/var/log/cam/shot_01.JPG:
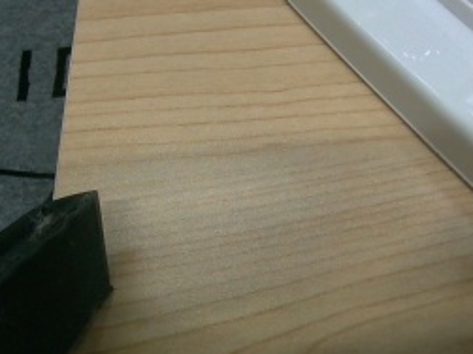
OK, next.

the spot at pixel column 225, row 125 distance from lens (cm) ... 12
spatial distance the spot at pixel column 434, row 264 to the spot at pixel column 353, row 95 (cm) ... 5
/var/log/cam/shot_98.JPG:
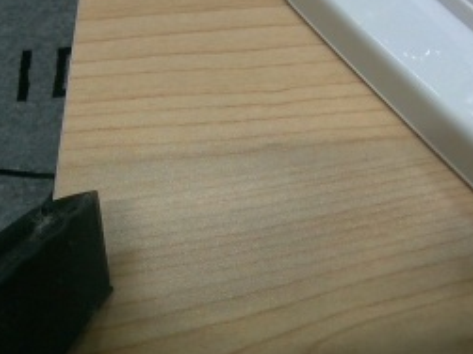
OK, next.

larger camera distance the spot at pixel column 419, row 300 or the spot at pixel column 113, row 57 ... spot at pixel column 113, row 57
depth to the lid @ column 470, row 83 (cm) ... 11
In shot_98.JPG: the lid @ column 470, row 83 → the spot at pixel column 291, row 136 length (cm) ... 5
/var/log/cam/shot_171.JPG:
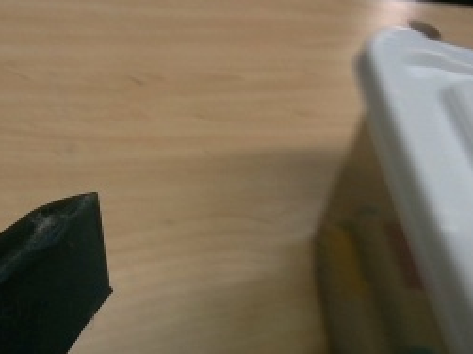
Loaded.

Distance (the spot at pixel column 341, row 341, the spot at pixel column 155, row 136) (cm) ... 19
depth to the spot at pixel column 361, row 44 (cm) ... 47
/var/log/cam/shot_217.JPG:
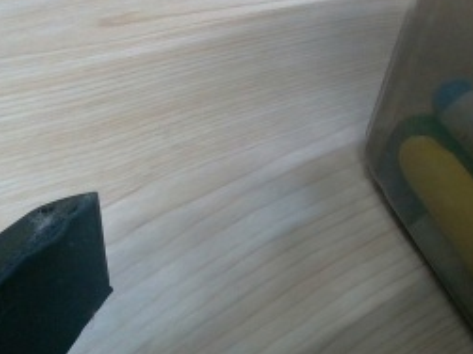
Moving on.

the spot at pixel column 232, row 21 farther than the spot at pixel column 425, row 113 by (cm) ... 10
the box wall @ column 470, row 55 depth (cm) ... 9
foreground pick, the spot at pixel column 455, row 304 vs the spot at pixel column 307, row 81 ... spot at pixel column 455, row 304
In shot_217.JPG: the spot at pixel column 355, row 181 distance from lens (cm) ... 16
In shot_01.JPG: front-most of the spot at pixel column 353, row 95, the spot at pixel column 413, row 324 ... spot at pixel column 413, row 324
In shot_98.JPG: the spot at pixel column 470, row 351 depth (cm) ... 9
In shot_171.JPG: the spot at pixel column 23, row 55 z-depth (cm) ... 34
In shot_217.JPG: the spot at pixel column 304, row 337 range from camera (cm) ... 12
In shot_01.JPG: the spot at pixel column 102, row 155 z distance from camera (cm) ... 12
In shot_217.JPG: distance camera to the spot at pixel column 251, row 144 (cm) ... 17
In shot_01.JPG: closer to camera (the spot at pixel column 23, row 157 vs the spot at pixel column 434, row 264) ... spot at pixel column 434, row 264
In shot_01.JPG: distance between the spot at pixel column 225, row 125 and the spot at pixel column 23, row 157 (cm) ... 84
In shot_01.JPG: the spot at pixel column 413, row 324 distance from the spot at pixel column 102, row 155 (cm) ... 9
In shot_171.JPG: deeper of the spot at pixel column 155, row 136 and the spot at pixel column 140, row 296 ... spot at pixel column 155, row 136
